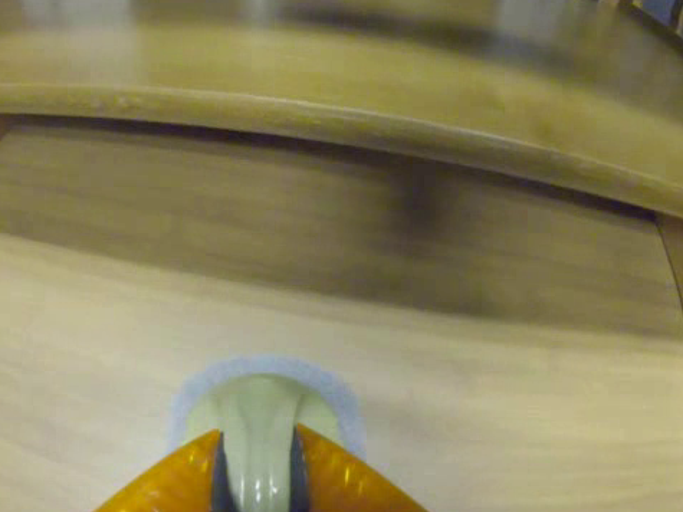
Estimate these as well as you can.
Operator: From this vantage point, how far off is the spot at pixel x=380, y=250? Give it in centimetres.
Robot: Around 22.1 cm.
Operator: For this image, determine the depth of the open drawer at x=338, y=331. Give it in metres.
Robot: About 0.192 m.
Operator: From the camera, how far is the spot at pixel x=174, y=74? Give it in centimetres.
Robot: Somewhere near 11.8 cm.
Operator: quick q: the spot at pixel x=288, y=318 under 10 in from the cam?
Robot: Yes
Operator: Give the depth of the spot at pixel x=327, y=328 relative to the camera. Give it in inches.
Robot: It's roughly 7.6 in from the lens.
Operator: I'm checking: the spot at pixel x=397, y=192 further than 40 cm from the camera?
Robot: No
